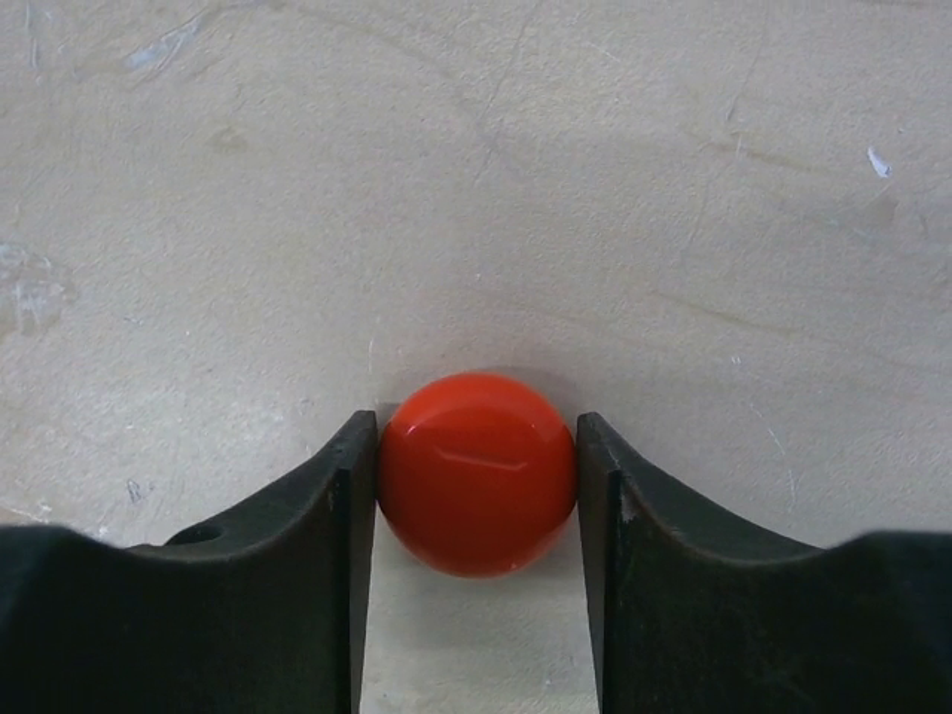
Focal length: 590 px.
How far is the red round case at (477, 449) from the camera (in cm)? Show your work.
Physical size ≈ 4.7 cm
Edge pixels: (477, 372), (477, 576)
Size in the image = 576 - 372 = 204 px
Distance from the camera = focal length × physical size / size in the image = 590 × 4.7 / 204 = 13.6 cm
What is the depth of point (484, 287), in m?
0.155
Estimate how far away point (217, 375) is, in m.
0.154
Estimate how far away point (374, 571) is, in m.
0.117
